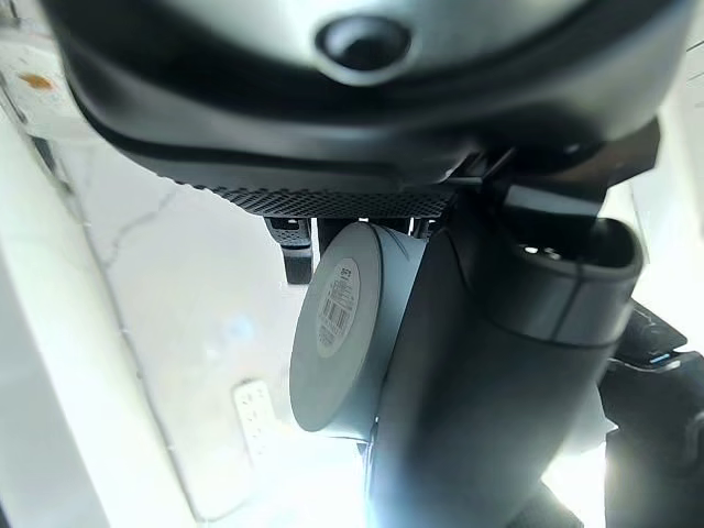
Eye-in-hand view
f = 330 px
<question>how much further back is the spot at (260, 207) compared to the spot at (623, 254)
Use millimeters.</question>
<answer>36 millimeters farther.</answer>
<question>What's the camera depth reading for the spot at (432, 398)? Use millimeters.</question>
<answer>About 68 millimeters from the camera.</answer>
<question>Of the spot at (175, 133) and the spot at (81, 227), which one is farther from the camera?</question>
<answer>The spot at (81, 227) is the farther one.</answer>
<question>Compare the depth of the spot at (523, 421) and the spot at (393, 230). Which is farther?</question>
<answer>It would be the spot at (393, 230).</answer>
